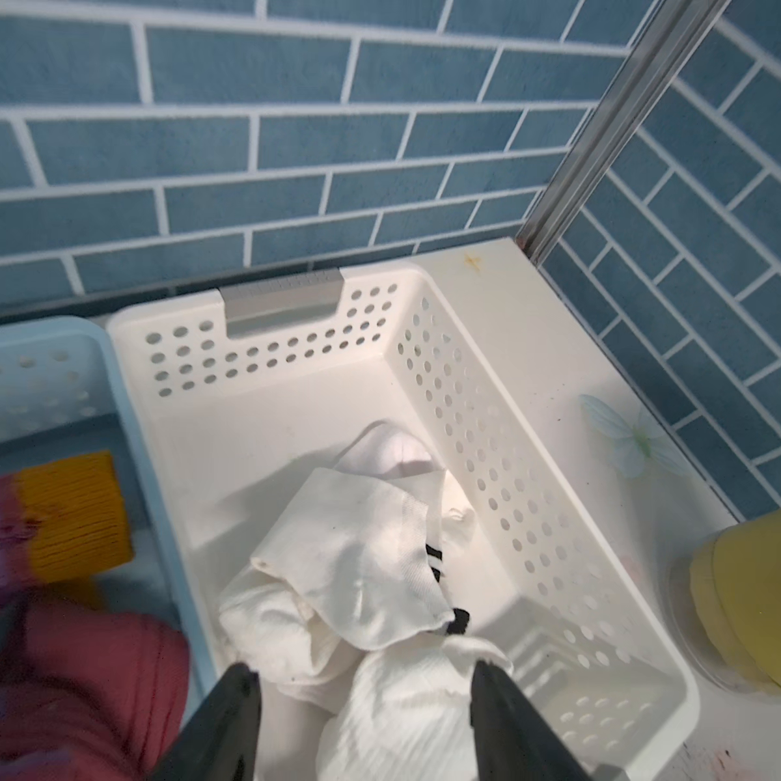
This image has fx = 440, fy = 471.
Query: Can you see if the white basket seen at x=487, y=419 is left of the fingertips? Yes or no?
Result: no
Query: Forward gap along the approach axis between gripper tips and the white basket seen at x=487, y=419? In millimetres, please. Leave out the unit.
Result: 191
